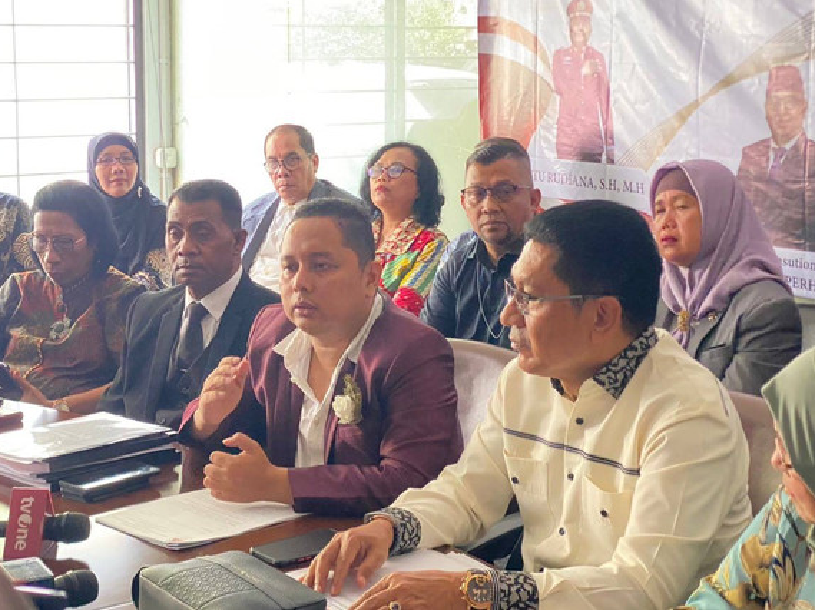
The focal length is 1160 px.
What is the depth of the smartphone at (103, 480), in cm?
204.9
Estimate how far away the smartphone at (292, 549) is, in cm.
172.6
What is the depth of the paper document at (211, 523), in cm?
189.0
